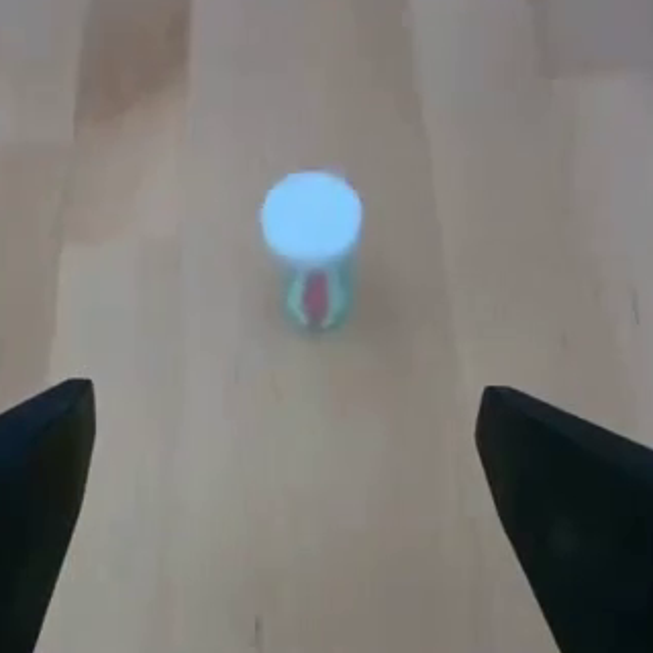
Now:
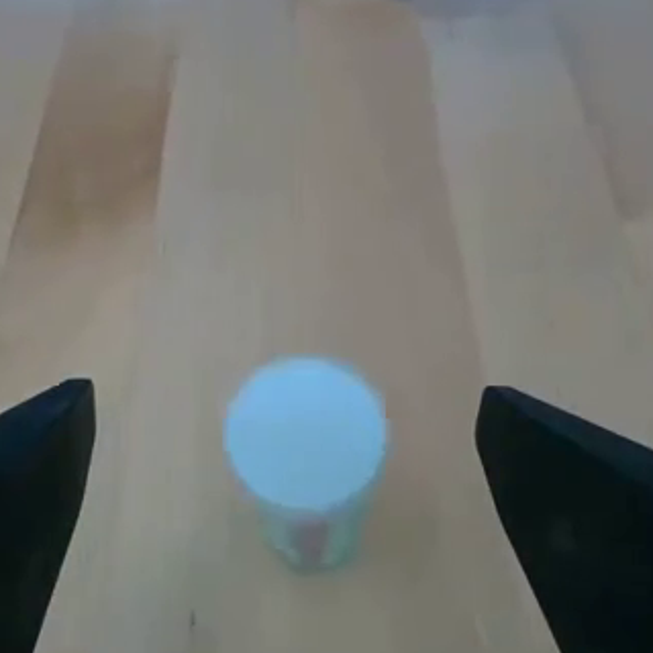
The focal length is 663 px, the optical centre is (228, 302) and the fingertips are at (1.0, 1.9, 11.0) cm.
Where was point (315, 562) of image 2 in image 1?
[319, 325]
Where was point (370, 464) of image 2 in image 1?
[353, 237]
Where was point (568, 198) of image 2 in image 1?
[507, 63]
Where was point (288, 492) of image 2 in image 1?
[302, 254]
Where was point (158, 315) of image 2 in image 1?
[194, 173]
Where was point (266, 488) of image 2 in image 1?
[286, 247]
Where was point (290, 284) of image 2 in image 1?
[294, 138]
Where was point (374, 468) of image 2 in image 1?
[358, 234]
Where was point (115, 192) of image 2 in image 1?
[153, 78]
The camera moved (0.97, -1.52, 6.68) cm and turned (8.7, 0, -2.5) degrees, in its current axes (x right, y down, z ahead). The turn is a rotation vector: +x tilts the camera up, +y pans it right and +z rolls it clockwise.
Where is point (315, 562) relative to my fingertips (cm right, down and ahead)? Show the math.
Same point in image 1: (319, 325)
Lens distortion: small
Without the rotation = (319, 325) rotated by (-8.7, 0, 2.5) degrees = (317, 431)
Shift in y = 431 − 562 = -131 px
Pixels from centre = 431 − 302 = 129 px
Depth = (focal length × move down − pixels from centre × move ahead) / shift = (663 × (-1.52) − 129 × 6.68) / (-131) = (-1007.76 − 861.72) / (-131) = -1869.48 / (-131) = 14.3 cm
Right of the camera = (x − centre x) × depth / focal length = (315 − 228) × 14.3 / 663 = 1.9 cm
Down from the camera = (y − centre y) × depth / focal length = (562 − 302) × 14.3 / 663 = 5.6 cm
Offset = (right, down, depth) − fingertips = (1.9, 5.6, 14.3) − (1.0, 1.9, 11.0) = (0.9, 3.7, 3.3) cm
Is that point where the fingertips would close? no
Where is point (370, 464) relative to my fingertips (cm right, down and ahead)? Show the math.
Same point in image 1: (353, 237)
Lens distortion: small
Without the rotation = (353, 237) rotated by (-8.7, 0, 2.5) degrees = (353, 343)
Shift in y = 343 − 464 = -121 px
Pixels from centre = 343 − 302 = 41 px
Depth = (focal length × move down − pixels from centre × move ahead) / shift = (663 × (-1.52) − 41 × 6.68) / (-121) = (-1007.76 − 273.88) / (-121) = -1281.64 / (-121) = 10.6 cm
Right of the camera = (x − centre x) × depth / focal length = (370 − 228) × 10.6 / 663 = 2.3 cm
Down from the camera = (y − centre y) × depth / focal length = (464 − 302) × 10.6 / 663 = 2.6 cm
Offset = (right, down, depth) − fingertips = (2.3, 2.6, 10.6) − (1.0, 1.9, 11.0) = (1.3, 0.7, -0.4) cm
Is that point where the fingertips would close? yes
